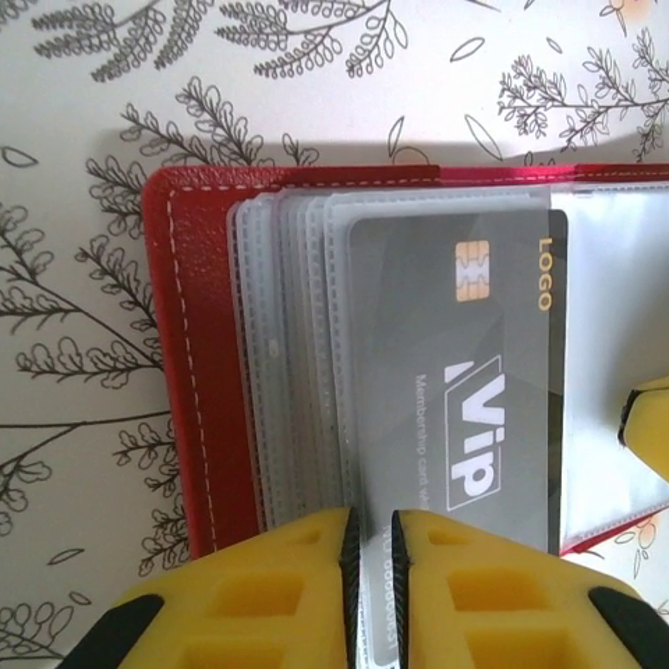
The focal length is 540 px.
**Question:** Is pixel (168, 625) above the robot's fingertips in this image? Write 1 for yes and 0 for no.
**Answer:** 0

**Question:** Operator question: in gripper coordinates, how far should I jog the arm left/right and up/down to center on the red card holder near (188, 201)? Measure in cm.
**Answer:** left by 2.9, then up by 5.4

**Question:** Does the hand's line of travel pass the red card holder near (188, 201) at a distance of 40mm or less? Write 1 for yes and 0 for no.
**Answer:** 0

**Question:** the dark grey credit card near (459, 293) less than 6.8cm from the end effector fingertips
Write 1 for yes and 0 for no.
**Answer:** 1

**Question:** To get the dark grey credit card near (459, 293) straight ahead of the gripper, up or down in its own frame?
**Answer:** up

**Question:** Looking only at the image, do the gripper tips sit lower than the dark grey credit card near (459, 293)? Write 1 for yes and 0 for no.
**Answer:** 1

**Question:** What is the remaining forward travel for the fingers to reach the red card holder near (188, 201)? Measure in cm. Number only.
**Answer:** 1.5

